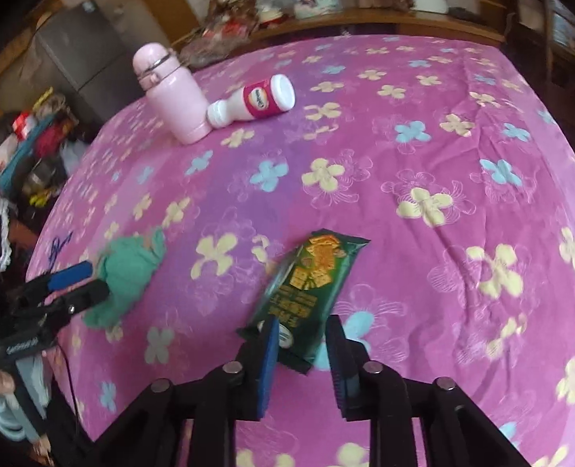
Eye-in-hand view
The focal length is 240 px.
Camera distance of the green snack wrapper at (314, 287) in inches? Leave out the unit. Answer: 5.4
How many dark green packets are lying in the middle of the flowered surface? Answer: There is one dark green packet.
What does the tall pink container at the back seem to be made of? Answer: Plastic, by the look of it.
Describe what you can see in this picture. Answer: A purple surface with a pattern of pale yellow and blue flowers fills most of the view, with a dark green packet lying near the middle. A pale green item sits at the left near another black gripper, and a pink container and a small pink and white cylinder are towards the back. Black gripper fingers reach in from the bottom, and the background is cluttered and blurry.
